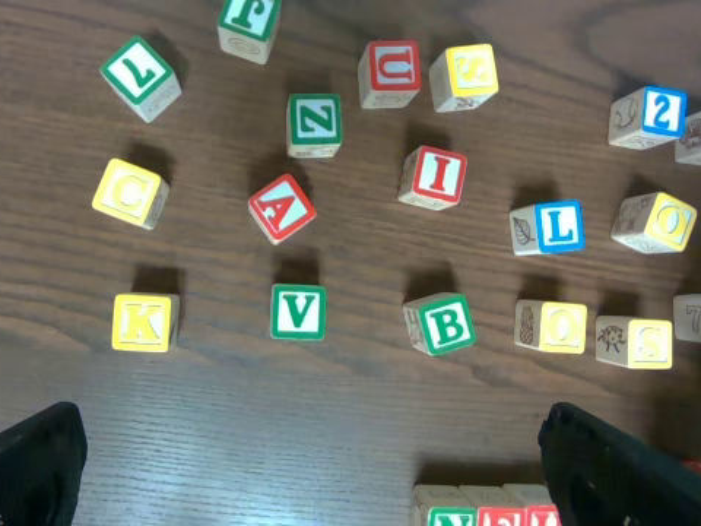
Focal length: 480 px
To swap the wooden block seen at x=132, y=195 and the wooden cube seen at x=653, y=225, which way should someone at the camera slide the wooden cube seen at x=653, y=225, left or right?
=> left
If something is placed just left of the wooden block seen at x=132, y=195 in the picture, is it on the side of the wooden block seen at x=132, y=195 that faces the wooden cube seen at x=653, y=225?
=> no
